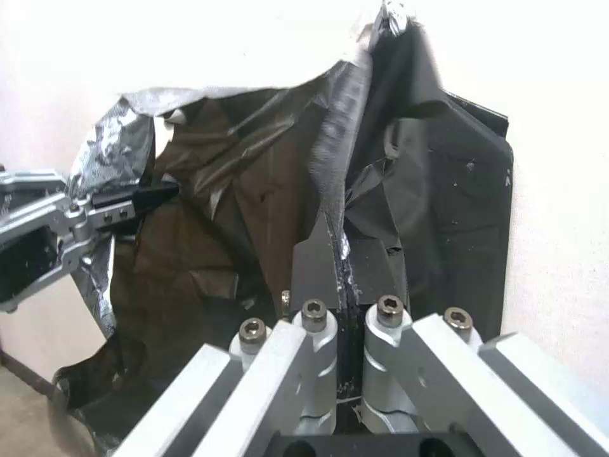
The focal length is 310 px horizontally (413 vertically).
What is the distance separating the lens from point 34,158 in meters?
0.559

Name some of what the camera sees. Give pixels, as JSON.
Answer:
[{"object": "trash bag", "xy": [254, 191]}]

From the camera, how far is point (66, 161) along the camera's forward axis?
52.8 centimetres

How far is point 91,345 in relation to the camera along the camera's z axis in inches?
26.72
